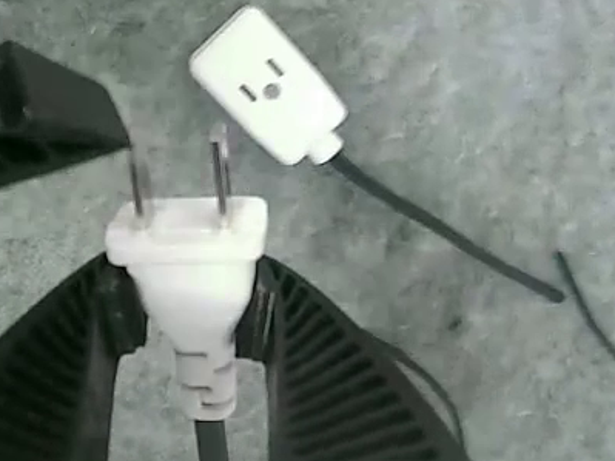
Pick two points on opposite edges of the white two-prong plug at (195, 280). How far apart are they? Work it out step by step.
Real size ≈ 2.3 cm
Edges: (143, 307), (264, 246)
Apparent size = √((264 − 143)² + (307 − 246)²) = 136 px
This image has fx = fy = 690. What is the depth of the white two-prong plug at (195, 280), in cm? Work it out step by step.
Distance = focal length × real size ÷ apparent size = 690 × 2.3 ÷ 136 = 11.7 cm
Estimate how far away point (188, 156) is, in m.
0.250
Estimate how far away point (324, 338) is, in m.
0.102
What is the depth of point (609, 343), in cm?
29.9
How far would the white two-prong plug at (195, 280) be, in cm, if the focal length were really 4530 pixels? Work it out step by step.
Distance = focal length × real size ÷ apparent size = 4530 × 2.3 ÷ 136 = 76.6 cm
